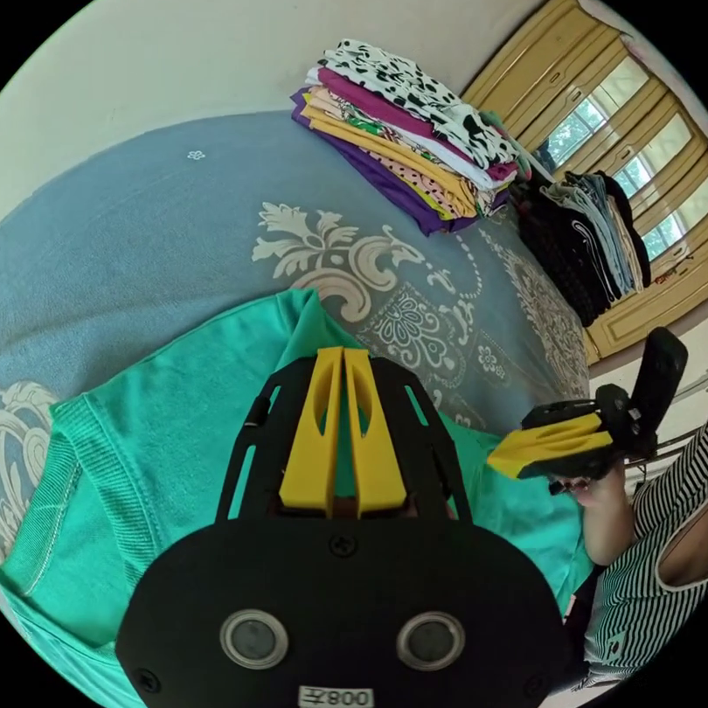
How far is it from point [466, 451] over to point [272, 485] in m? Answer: Just about 0.194m.
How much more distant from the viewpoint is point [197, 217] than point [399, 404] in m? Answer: Around 0.091m deeper.
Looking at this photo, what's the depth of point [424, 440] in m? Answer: Close to 0.077m.
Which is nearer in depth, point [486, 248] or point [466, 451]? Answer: Point [466, 451] is closer.
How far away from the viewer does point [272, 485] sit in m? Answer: It's about 0.062m away.
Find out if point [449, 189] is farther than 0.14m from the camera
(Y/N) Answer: Y
